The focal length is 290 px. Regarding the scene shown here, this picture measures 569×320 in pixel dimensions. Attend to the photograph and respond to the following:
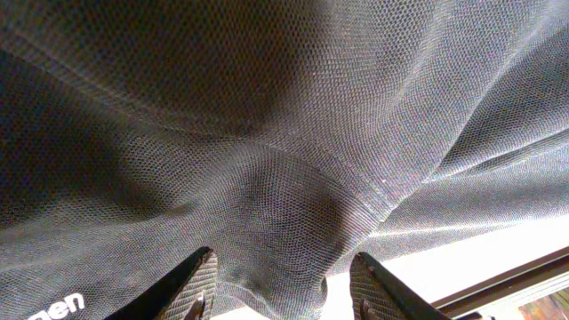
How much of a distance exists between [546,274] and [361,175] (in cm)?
32.7

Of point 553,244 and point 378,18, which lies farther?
point 553,244

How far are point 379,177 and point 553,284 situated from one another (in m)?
0.343

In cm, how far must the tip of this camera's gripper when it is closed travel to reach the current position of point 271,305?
3.2

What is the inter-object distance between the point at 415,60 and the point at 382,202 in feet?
0.154

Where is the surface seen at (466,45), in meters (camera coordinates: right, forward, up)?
(0.049, 0.077, 0.031)

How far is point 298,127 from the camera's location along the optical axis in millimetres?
76

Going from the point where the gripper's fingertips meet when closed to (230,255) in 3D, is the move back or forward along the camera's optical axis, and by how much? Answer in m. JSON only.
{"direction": "forward", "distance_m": 0.023}

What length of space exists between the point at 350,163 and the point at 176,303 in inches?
2.33

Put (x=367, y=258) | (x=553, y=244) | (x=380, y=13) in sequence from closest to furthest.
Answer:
(x=380, y=13), (x=367, y=258), (x=553, y=244)

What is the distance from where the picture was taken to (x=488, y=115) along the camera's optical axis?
0.335 ft

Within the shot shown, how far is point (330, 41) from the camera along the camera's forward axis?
0.063 meters

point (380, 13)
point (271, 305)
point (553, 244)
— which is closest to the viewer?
point (380, 13)

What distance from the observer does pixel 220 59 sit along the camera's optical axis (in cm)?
6.2

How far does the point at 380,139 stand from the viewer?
87 mm

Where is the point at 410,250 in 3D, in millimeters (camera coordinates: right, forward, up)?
(79, 181, -56)

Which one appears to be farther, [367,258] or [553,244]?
[553,244]

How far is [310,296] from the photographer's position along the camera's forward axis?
0.347 ft

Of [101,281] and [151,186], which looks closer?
[151,186]

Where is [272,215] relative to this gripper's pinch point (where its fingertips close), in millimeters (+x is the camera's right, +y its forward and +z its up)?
(-4, 6, 15)

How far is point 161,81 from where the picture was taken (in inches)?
2.41

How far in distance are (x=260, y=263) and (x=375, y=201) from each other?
0.168 feet

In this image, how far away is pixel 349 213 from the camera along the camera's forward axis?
9.6cm

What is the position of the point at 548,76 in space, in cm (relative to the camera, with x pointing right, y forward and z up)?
(8.8, 9.6, 2.8)

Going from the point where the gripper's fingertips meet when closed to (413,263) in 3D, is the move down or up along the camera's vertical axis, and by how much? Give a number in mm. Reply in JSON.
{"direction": "down", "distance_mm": 37}

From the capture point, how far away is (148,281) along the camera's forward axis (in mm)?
122

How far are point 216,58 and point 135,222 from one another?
0.209 feet
